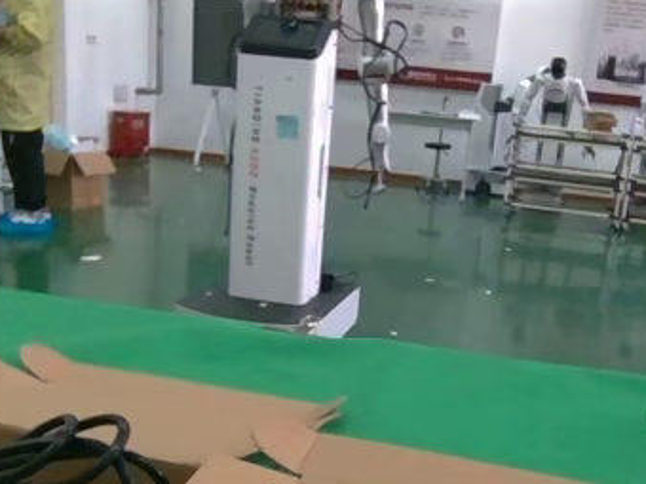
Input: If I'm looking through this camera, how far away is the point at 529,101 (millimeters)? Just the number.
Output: 6016
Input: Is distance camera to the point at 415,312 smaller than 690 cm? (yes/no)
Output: Yes.
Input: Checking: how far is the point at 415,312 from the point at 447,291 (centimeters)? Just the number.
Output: 41.1
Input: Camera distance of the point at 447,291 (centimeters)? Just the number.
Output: 393.2
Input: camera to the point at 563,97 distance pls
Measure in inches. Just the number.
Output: 235.3
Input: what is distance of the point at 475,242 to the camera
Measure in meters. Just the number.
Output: 5.000
